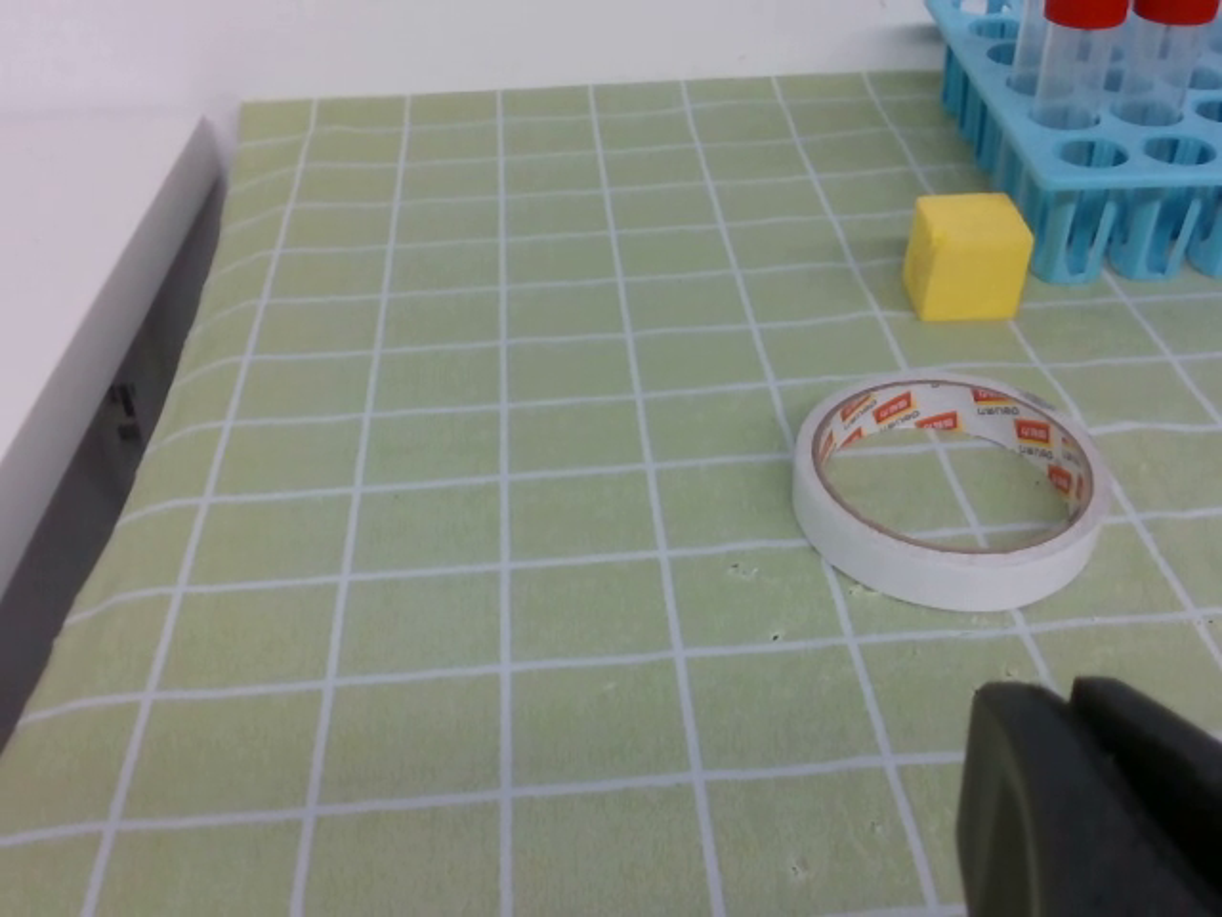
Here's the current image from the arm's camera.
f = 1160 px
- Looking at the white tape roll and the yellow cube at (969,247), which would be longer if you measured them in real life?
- The white tape roll
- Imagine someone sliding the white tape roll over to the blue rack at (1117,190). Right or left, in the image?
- Right
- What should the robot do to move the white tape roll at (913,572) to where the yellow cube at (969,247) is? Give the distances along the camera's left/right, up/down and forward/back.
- 47 millimetres right, 115 millimetres up, 103 millimetres forward
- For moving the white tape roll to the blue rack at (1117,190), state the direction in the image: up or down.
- Up
